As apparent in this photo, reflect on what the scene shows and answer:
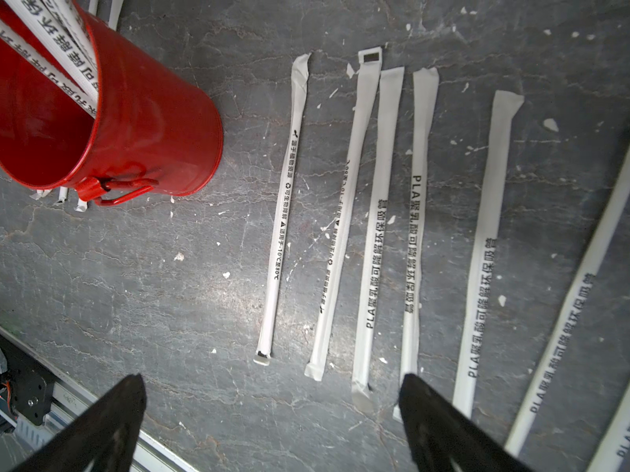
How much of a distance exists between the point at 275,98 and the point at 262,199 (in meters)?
0.075

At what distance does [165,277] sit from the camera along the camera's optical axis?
243 mm

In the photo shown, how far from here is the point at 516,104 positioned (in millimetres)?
184

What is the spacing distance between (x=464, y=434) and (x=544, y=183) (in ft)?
0.568

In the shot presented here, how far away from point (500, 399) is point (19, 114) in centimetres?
35.7

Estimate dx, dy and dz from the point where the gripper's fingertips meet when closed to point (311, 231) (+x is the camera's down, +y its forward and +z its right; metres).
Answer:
(-0.054, 0.120, 0.009)

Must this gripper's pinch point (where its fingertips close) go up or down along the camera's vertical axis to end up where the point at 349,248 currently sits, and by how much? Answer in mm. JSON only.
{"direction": "up", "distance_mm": 42}

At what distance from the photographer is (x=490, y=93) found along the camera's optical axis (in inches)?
7.36

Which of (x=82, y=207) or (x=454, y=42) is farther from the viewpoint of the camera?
(x=82, y=207)

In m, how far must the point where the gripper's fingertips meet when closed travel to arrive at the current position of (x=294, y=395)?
0.159

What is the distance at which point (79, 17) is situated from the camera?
4.13 inches

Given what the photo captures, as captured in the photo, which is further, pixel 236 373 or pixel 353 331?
pixel 236 373

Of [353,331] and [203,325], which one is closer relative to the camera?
[353,331]

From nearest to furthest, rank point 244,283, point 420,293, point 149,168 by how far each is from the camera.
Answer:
point 149,168
point 420,293
point 244,283

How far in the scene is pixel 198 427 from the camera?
0.832 feet

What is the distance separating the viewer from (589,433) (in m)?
0.198

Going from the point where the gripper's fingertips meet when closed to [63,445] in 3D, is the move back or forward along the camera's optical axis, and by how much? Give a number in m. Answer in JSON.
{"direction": "back", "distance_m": 0.039}

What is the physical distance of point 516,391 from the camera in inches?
7.98

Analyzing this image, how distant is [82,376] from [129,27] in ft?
1.177

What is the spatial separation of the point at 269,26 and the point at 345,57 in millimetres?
66

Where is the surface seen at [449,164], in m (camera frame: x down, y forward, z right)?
(-0.045, 0.194, 0.088)

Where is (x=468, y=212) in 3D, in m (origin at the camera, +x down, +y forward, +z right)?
(-0.014, 0.195, 0.101)

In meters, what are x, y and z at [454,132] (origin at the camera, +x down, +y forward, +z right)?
(-0.064, 0.192, 0.090)

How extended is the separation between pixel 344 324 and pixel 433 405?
13.7cm

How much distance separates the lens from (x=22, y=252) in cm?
27.6

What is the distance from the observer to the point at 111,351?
0.265 m

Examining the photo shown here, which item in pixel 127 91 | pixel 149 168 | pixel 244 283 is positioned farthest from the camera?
pixel 244 283
